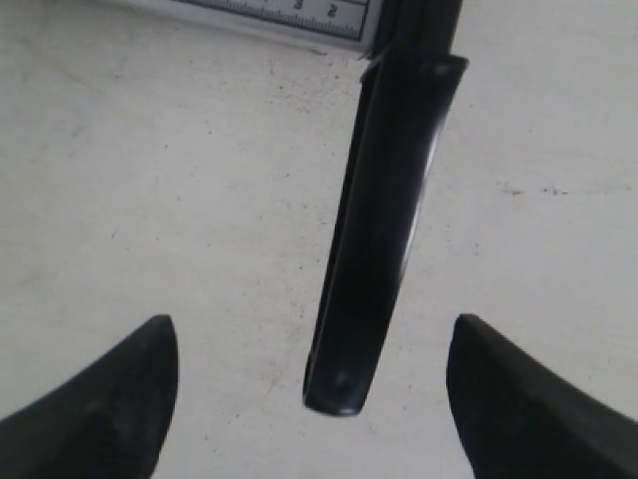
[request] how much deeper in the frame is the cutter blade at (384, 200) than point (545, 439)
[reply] around 42 millimeters
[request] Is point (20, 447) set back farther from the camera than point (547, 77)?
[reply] no
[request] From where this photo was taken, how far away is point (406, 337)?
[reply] around 209 millimeters
